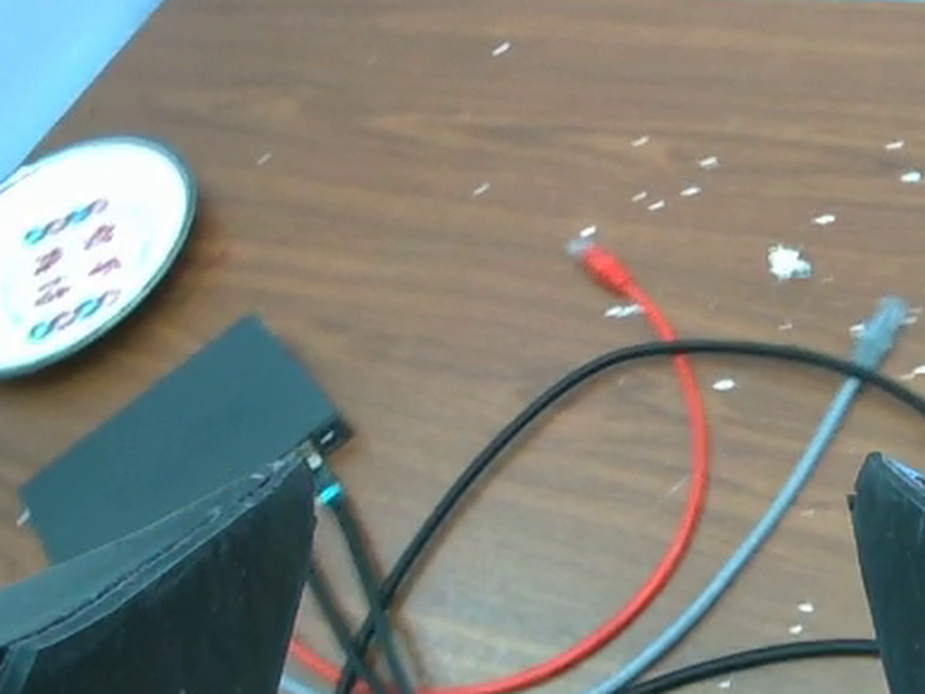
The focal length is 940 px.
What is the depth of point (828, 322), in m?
0.477
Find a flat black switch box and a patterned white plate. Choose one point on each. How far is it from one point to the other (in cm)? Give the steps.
Flat black switch box: at (165, 438), depth ≈ 49.8 cm
Patterned white plate: at (58, 248), depth ≈ 63.3 cm
Gap across the image ≈ 18.0 cm
Depth gap = 63.3 - 49.8 = 13.5 cm
Distance = sqrt(gap across the image^2 + depth gap^2) = sqrt(18.0^2 + 13.5^2) = 22.5 cm
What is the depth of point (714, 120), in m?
0.574
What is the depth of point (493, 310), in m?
0.528
